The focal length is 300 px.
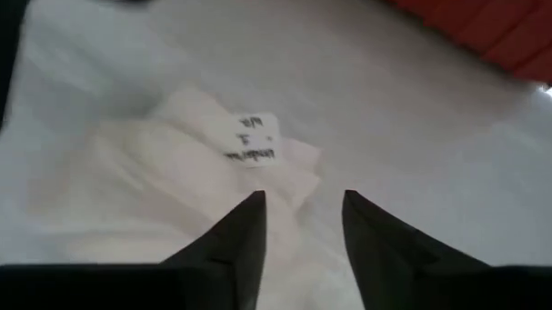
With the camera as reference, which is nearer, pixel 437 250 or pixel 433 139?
pixel 437 250

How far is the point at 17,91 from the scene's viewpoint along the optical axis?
199 mm

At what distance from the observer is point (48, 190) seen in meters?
0.176

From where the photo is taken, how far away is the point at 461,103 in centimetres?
25.5

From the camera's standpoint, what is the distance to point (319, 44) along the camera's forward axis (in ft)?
0.851

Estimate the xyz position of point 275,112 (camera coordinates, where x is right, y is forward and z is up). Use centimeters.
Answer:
(-0.1, 22.2, 3.2)

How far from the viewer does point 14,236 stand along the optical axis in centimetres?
16.4

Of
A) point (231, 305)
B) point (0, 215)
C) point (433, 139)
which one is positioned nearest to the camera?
point (231, 305)

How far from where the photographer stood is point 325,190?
20.2 cm

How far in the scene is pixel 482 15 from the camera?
267 millimetres

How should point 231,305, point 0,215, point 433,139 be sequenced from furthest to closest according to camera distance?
point 433,139, point 0,215, point 231,305

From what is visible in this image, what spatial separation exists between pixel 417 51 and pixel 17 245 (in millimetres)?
334

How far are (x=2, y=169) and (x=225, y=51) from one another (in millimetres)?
170

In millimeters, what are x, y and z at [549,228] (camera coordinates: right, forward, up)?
(200, 214, -54)

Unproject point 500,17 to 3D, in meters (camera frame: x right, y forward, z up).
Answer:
(0.200, 0.261, 0.123)

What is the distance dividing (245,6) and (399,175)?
19.8 cm

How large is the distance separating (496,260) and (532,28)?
0.203 m

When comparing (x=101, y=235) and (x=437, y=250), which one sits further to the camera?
(x=101, y=235)

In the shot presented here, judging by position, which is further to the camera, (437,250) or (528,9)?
(528,9)

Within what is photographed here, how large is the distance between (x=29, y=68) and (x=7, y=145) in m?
0.061

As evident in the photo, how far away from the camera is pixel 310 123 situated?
0.734 ft

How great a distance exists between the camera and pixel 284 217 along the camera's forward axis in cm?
18.9

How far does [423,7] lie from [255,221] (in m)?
0.305
